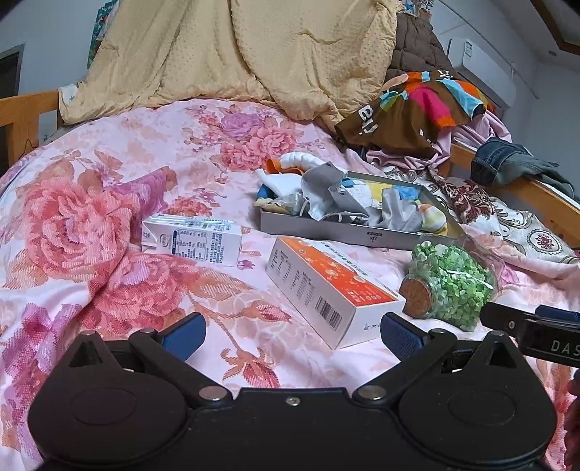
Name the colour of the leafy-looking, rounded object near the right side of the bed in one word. Green
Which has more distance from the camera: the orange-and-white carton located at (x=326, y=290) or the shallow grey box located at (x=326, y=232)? shallow grey box
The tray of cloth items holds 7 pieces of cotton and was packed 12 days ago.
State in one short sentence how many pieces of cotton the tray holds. The tray holds 7 pieces of cotton.
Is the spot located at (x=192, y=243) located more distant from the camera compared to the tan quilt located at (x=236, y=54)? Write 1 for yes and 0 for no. 0
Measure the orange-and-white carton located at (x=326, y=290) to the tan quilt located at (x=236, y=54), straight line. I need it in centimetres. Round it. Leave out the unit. 96
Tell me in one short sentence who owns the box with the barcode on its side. I can't tell from the photo who owns it.
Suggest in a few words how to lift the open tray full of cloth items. Keep it level, gripping the rim
